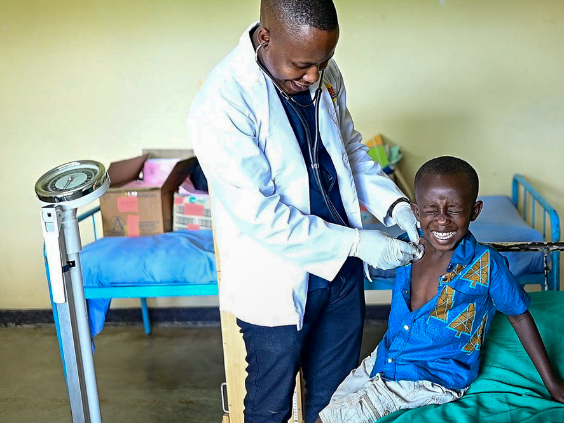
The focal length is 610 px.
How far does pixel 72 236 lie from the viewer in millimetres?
2054

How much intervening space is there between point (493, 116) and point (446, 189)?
2.49 m

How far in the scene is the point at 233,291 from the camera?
1.96m

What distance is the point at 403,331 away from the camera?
1.84 m

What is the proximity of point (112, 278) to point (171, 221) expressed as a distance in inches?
24.2

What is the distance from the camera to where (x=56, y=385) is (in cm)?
366

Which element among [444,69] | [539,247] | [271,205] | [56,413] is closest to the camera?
[271,205]

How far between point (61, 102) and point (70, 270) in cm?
252

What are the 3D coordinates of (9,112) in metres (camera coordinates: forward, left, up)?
(4.33, 1.87, 0.68)

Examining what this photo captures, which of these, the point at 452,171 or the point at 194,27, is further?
the point at 194,27

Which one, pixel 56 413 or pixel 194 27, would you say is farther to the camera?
pixel 194 27

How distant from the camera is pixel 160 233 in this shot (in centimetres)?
368

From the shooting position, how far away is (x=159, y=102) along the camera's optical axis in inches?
166

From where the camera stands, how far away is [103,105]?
14.0ft

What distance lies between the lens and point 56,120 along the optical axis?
431cm

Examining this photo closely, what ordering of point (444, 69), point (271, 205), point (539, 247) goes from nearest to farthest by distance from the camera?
point (271, 205) → point (539, 247) → point (444, 69)

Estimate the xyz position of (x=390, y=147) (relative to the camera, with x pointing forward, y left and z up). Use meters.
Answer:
(4.15, -0.74, 0.43)

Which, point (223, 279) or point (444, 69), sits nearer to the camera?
point (223, 279)

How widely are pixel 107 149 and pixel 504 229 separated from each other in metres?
2.69

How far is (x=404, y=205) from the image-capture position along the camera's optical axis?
82.5 inches

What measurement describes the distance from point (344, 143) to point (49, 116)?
282 centimetres

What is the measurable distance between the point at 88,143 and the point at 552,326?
3.30 meters

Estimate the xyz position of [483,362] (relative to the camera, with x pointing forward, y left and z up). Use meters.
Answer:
(1.95, -0.65, -0.49)
